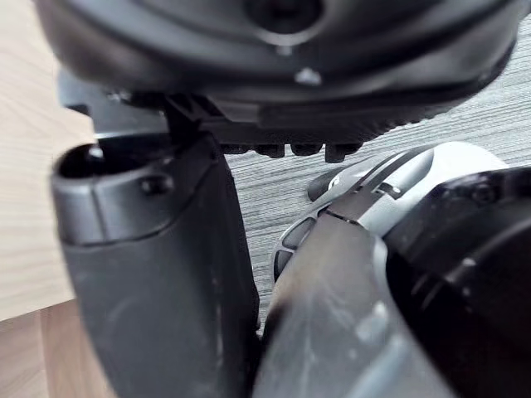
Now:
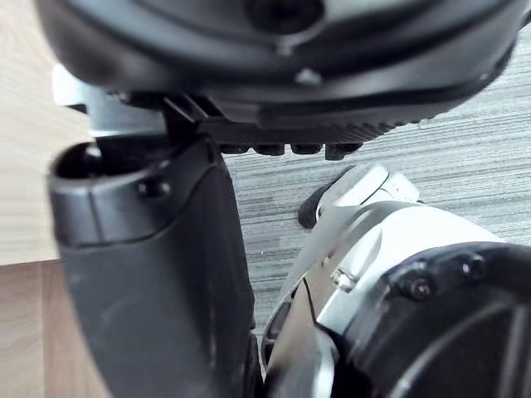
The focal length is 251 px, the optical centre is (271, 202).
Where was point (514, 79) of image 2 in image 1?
hidden
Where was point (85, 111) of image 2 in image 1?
on the gripper
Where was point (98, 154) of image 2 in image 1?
on the gripper
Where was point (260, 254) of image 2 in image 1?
hidden
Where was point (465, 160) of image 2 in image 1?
hidden
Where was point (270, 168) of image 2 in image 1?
[254, 182]
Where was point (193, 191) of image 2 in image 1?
on the gripper
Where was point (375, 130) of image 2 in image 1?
on the gripper
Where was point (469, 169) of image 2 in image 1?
hidden
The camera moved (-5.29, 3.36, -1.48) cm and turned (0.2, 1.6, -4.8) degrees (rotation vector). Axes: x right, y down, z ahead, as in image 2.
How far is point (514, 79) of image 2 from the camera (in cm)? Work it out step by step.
Same point in image 1: hidden, so can't triangulate
Depth by eye ≈ 53.9 cm
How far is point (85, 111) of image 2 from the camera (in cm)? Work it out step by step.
Same point in image 1: it moves with the camera, so can't triangulate
Depth by eye ≈ 5.1 cm
